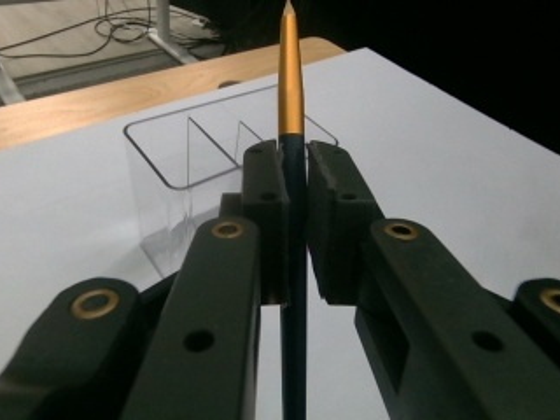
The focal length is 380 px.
Operator: Depth to the pencil at pixel (291,132), please. (Unit: m) Tell me briefly.
Robot: Looks like 0.114 m.
Operator: What depth would a depth sensor at the camera report for the surface at (370,322) (m)? Tell me briefly.
Robot: The camera is 0.083 m from the surface at (370,322).
Operator: Work out whether the surface at (170,384) or the surface at (410,58) is the more distant one. Tell me briefly.
Robot: The surface at (410,58), by depth.
Operator: Looking at this photo, what's the depth of the surface at (331,251) (m)? Tell me briefly.
Robot: That's 0.087 m.
Operator: What depth does the camera see the surface at (182,121) at (m)? Tell me briefly.
Robot: Close to 0.234 m.
Operator: Any idea how far the surface at (182,121) is from the pencil at pixel (291,132) (m)? Tell me briefly.
Robot: About 0.139 m.
